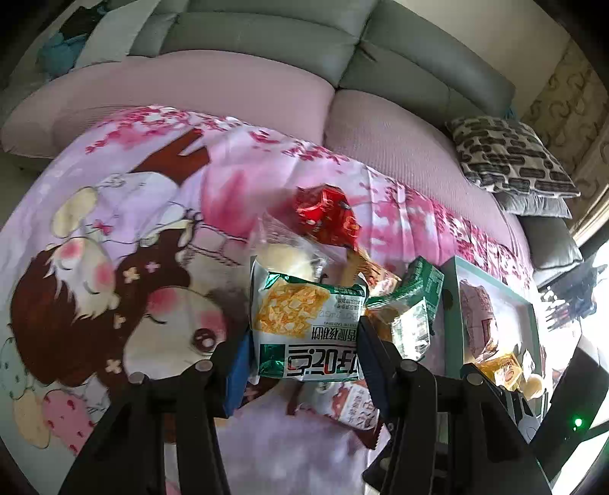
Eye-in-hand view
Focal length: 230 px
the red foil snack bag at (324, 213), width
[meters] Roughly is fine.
It's about 0.06 m across.
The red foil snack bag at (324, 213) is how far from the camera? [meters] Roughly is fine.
Maybe 0.21 m.
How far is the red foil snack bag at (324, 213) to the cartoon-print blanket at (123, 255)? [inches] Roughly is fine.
Around 7 in, point to point.
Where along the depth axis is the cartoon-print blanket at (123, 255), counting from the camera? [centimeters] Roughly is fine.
Looks like 16 cm.
